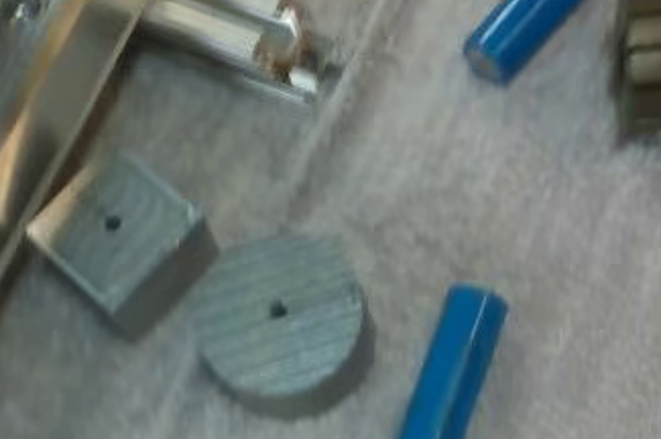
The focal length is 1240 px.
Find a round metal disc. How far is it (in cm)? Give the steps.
Location: (281, 320)
Edge pixels: (258, 240), (308, 416)
Apparent size = √((308 - 258)² + (416 - 240)²) = 183 px
Real size ≈ 5.3 cm
Distance from the camera = focal length · real size / apparent size = 1240 · 5.3 / 183 = 35.9 cm
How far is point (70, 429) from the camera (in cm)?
38.5
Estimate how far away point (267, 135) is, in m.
0.401
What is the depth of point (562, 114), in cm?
38.3
